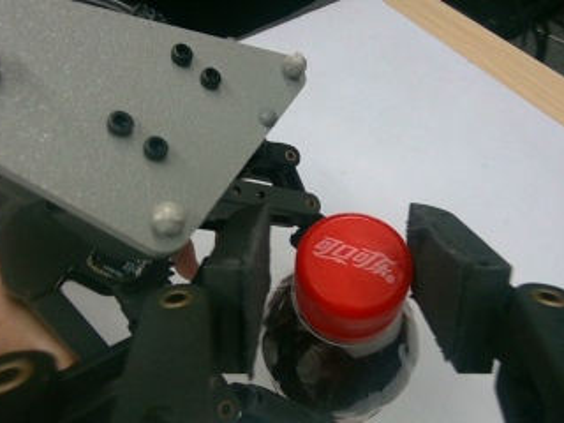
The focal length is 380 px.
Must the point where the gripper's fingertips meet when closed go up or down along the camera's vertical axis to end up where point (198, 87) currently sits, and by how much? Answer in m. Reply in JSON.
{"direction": "up", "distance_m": 0.028}

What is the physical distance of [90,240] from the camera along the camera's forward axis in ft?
0.270

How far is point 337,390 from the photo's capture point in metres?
0.126

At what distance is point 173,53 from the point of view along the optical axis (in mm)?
66

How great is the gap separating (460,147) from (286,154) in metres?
0.287

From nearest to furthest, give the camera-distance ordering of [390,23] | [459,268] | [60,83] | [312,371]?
1. [60,83]
2. [459,268]
3. [312,371]
4. [390,23]

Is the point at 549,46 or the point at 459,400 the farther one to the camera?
the point at 549,46

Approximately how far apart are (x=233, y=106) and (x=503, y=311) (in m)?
0.072

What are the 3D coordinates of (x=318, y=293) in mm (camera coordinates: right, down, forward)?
(9, 21, 97)

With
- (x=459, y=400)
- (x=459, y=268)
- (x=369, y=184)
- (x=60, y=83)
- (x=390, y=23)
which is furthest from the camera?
(x=390, y=23)

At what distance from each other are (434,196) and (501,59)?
0.259 m

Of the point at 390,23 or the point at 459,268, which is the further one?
the point at 390,23

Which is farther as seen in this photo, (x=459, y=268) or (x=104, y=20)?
(x=459, y=268)

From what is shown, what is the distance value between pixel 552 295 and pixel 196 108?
0.081m

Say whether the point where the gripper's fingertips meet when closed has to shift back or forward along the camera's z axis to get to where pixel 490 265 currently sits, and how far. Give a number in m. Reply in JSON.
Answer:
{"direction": "back", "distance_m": 0.030}

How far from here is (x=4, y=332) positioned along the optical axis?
0.093 metres

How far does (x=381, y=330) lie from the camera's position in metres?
0.106

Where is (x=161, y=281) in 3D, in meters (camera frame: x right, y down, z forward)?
(-0.032, 0.018, 0.103)

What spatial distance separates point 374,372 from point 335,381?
0.013m

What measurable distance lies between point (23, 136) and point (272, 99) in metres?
0.042

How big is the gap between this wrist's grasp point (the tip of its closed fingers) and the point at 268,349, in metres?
0.057

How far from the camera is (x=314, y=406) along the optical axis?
0.130m

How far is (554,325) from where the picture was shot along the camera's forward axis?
0.069 meters

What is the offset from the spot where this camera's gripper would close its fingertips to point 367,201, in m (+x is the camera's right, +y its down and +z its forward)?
(0.065, -0.015, 0.242)

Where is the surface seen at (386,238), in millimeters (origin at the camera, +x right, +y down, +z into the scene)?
(27, 7, 97)

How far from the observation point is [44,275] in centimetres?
8.7

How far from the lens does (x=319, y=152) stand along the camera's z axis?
0.390 metres
